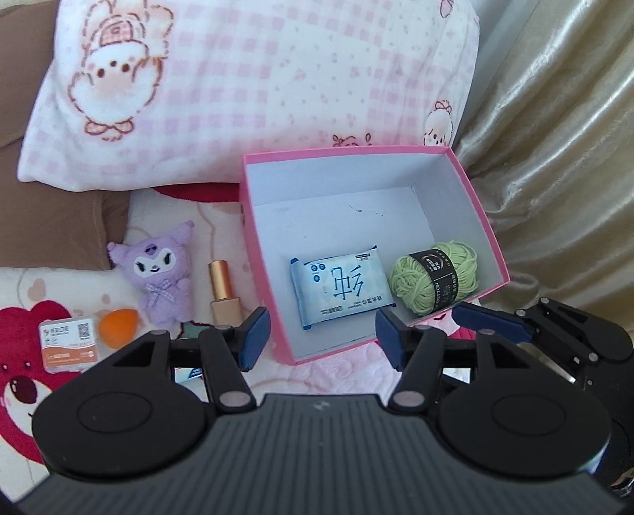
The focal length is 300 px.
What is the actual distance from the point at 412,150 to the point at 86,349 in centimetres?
45.8

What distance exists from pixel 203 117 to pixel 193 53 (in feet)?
0.229

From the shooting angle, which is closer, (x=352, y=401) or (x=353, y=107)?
(x=352, y=401)

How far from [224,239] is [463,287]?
0.303 meters

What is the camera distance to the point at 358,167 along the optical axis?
0.362m

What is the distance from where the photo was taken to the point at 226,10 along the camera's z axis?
0.696 feet

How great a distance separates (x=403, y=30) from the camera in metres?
0.316

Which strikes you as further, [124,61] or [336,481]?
[124,61]

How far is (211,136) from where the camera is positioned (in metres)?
0.284

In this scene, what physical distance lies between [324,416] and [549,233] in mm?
701

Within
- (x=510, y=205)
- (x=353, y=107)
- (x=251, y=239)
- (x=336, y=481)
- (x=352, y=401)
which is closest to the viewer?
(x=336, y=481)

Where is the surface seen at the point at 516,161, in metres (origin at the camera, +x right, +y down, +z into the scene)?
(0.449, -0.188, 0.550)

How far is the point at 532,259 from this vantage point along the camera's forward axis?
57.0cm

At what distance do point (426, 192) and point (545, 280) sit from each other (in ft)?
1.446

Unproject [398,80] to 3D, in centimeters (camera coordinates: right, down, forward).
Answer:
(11.0, -22.8, 35.8)

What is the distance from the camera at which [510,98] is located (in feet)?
1.552

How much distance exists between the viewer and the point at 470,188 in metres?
0.355

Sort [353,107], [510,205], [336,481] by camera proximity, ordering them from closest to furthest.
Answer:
[336,481], [353,107], [510,205]

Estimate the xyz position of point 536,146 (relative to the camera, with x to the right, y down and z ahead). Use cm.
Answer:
(46.4, -20.7, 48.2)

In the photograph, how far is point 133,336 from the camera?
273mm

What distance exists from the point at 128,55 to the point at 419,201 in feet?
1.453

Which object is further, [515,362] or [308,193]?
[308,193]

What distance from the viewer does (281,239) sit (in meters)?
0.373
